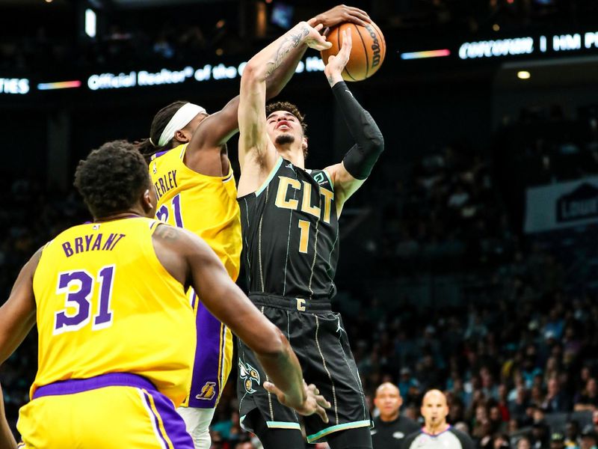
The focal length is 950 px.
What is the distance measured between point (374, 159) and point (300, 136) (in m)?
0.47

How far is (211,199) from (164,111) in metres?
0.76

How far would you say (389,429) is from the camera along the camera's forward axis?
9.41 metres

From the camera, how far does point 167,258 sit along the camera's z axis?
3184mm

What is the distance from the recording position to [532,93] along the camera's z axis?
22.8 m

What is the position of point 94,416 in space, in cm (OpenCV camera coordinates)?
(-65, 61, 302)

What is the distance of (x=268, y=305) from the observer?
4.87 metres

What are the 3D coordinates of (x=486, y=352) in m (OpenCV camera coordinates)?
(2.95, 2.01, 14.89)

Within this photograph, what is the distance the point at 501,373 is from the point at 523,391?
1.45 meters

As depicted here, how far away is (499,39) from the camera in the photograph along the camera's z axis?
18.6 m

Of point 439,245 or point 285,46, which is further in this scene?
point 439,245

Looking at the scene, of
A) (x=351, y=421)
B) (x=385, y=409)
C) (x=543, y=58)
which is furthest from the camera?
(x=543, y=58)

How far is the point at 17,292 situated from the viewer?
332cm

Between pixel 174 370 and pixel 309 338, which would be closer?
pixel 174 370

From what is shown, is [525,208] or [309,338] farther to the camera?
[525,208]

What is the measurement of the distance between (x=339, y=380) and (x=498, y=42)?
14.9 metres

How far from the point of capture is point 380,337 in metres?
17.3

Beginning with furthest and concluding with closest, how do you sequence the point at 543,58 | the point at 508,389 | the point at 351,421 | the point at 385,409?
the point at 543,58 → the point at 508,389 → the point at 385,409 → the point at 351,421

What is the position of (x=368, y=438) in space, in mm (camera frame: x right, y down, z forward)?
(349, 1081, 4773)

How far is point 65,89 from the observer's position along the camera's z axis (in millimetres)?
22125

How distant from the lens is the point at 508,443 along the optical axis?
10.8 meters

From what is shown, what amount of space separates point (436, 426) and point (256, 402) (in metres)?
4.74

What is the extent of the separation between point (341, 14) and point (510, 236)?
13.2 metres
